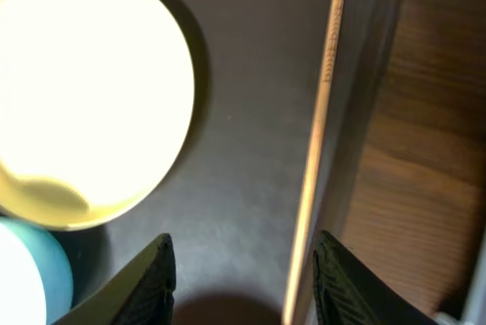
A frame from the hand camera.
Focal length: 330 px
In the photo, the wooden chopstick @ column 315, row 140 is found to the right of the gripper.
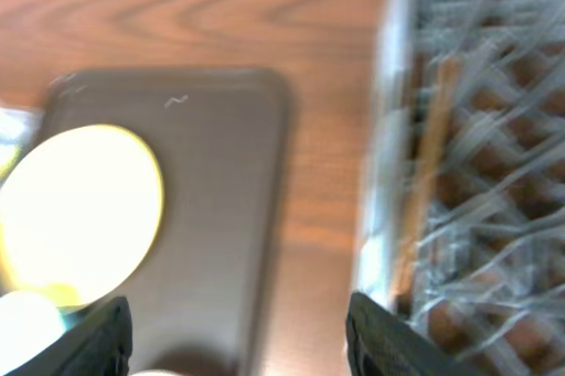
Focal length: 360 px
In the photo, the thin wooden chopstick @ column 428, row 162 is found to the right of the gripper.
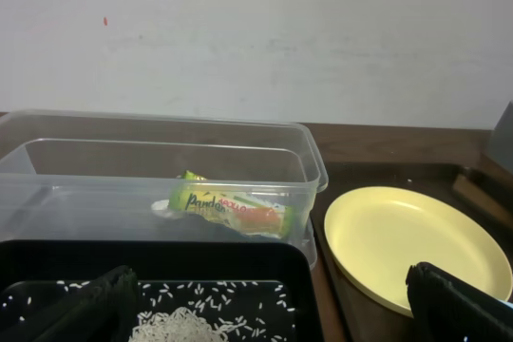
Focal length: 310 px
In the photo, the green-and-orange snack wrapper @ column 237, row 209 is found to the left of the gripper.
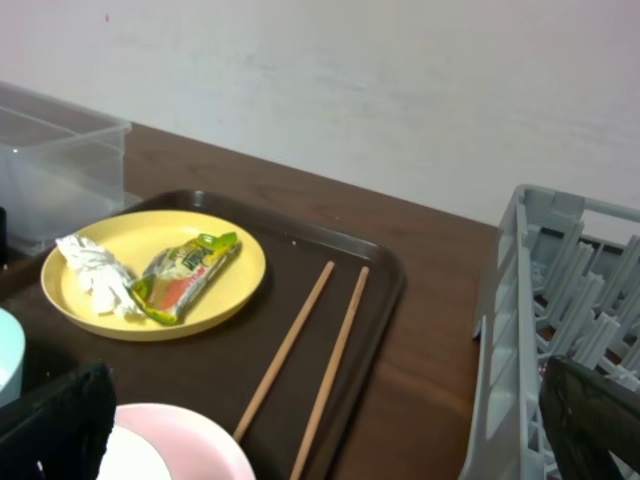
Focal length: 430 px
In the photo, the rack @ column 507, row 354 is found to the right of the gripper.
